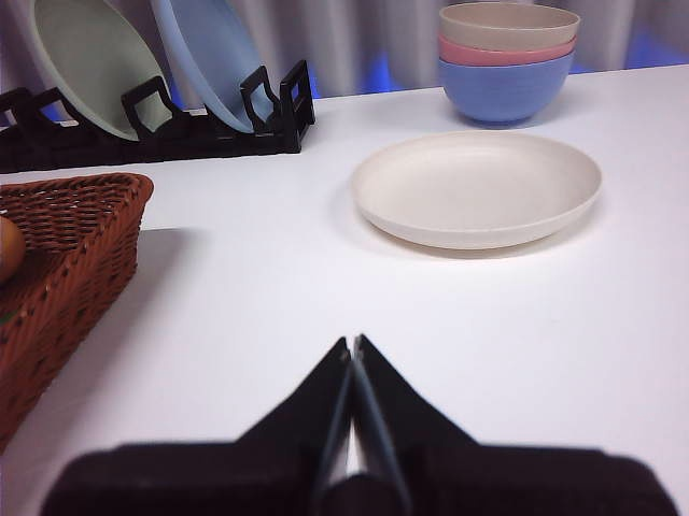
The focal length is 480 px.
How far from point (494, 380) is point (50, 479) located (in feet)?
0.745

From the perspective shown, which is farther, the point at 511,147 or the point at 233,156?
the point at 233,156

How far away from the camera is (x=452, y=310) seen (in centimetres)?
31.1

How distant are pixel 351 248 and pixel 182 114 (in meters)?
0.403

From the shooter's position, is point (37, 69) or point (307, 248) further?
point (37, 69)

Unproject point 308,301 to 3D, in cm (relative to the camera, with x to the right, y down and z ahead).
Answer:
(-3.1, 3.1, 33.3)

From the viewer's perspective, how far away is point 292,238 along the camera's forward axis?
40.8 cm

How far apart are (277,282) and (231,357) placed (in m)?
0.077

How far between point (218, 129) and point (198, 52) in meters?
0.088

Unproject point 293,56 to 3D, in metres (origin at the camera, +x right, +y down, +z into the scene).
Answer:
(-0.091, -0.307, 0.745)

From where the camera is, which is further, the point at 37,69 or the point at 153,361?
the point at 37,69

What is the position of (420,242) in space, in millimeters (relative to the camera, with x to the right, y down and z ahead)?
(50, -11, 360)

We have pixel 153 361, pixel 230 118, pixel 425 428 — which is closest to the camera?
pixel 425 428

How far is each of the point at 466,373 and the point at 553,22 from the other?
469mm

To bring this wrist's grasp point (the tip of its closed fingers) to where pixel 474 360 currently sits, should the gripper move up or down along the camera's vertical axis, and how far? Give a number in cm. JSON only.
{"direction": "down", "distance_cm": 2.9}

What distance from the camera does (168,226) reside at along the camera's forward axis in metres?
0.446

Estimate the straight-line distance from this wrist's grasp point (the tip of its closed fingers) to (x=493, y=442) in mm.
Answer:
137

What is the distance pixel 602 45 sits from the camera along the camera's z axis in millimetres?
702

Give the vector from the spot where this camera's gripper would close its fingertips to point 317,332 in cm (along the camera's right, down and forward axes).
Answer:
(-2.4, 1.9, 18.3)

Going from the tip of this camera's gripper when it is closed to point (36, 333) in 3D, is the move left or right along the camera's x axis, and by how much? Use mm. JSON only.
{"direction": "left", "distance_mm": 158}

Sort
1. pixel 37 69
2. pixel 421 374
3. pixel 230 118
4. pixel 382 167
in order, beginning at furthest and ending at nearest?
pixel 37 69, pixel 230 118, pixel 382 167, pixel 421 374

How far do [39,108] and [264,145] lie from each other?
314 millimetres

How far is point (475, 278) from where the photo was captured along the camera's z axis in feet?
1.106

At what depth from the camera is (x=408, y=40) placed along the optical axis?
727mm

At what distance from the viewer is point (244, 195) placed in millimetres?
489

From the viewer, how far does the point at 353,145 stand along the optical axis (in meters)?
0.577

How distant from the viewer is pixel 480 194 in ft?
1.405
